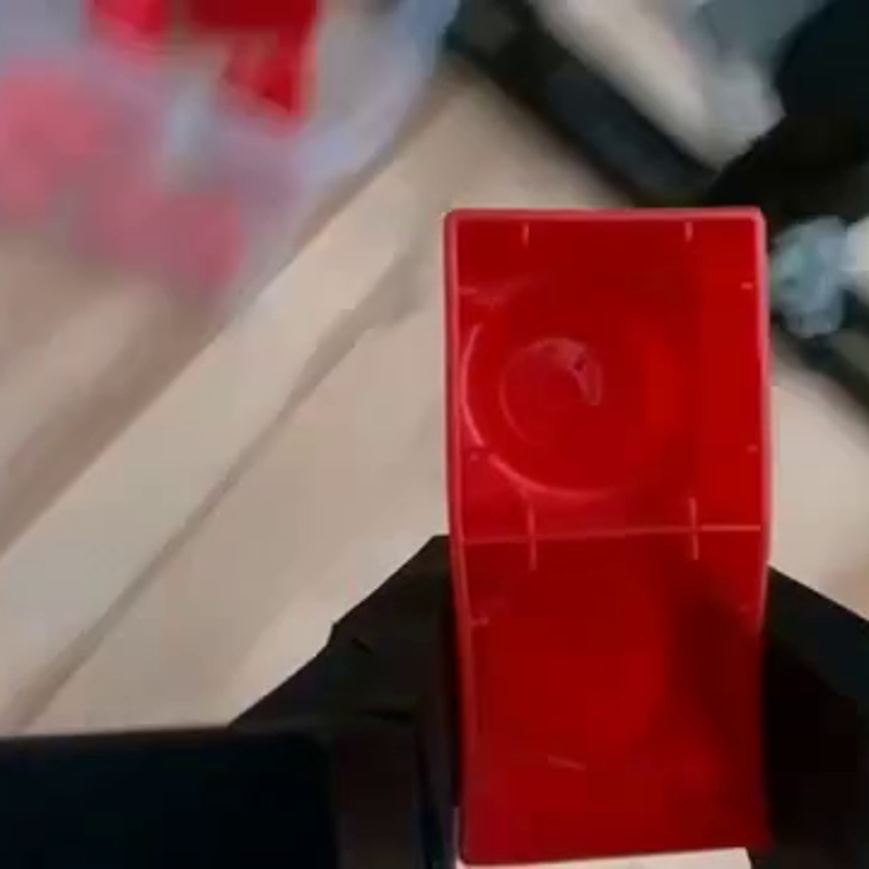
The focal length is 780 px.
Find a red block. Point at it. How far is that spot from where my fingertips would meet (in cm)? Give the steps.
Where the fingertips would meet: at (588, 571), depth ~ 10.9 cm
Red block: at (607, 522), depth ~ 7.5 cm
Forward = object depth - fingertip depth = 7.5 - 10.9 = -3.4 cm
Right of the fingertips ~ -0.2 cm
Down from the fingertips ~ -1.0 cm
Total distance = sqrt(forward**2 + right**2 + down**2) = sqrt((-3.4)**2 + (-0.2)**2 + (-1.0)**2) = 3.5 cm
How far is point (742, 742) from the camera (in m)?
0.080
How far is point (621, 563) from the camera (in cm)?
7.6
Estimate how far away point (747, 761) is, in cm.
8.0
